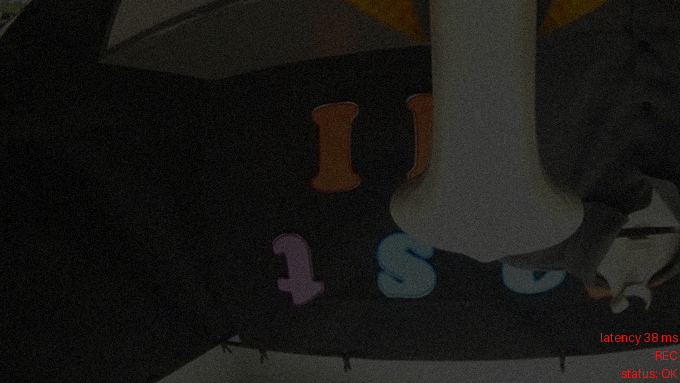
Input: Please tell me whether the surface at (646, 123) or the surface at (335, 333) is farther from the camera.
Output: surface at (335, 333)
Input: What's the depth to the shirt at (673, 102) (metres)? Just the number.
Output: 0.360
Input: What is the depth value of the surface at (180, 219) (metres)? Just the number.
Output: 1.427
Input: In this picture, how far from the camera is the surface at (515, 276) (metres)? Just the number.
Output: 1.139
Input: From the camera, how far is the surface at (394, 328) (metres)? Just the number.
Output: 1.349
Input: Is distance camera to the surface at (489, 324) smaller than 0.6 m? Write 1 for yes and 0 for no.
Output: 0
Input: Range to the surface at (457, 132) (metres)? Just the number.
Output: 0.127
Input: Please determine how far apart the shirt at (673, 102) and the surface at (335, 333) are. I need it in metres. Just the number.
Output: 1.403
